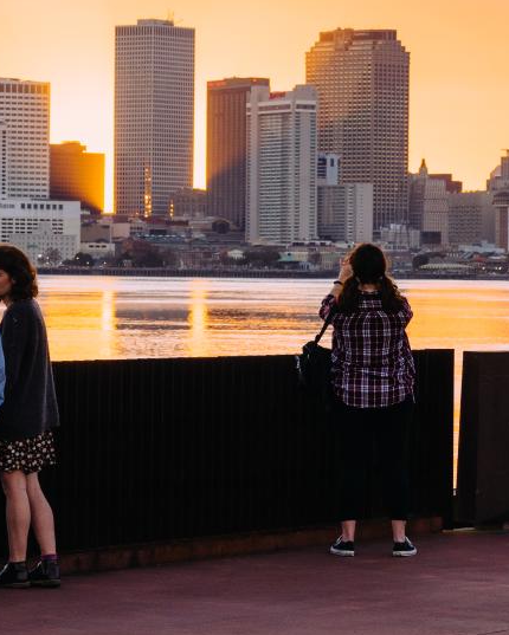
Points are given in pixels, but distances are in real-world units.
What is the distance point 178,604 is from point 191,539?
237 cm

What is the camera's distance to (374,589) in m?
15.1

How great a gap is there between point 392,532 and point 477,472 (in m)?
1.00

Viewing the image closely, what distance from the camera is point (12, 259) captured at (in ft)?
49.7

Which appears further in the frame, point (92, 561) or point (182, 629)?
point (92, 561)

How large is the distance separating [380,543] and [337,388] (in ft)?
4.28

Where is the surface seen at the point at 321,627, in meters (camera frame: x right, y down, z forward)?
(0.27, 1.25, 13.28)

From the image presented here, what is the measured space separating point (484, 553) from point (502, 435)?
1902mm

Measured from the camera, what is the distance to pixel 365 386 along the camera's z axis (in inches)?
662

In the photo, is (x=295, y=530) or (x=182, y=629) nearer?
(x=182, y=629)

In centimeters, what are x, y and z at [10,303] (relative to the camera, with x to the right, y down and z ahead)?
(-114, -7, 1526)

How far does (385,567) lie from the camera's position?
53.9 ft

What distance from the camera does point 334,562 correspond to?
1661 cm

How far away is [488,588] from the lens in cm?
1514

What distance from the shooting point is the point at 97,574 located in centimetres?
1587

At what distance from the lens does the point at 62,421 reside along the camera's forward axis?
1591cm

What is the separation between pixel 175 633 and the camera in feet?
42.8

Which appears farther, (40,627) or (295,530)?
(295,530)

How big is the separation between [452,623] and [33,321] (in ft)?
9.07

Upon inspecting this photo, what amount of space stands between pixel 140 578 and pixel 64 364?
44.4 inches

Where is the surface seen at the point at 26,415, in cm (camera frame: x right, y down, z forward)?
(-104, 45, 1505)
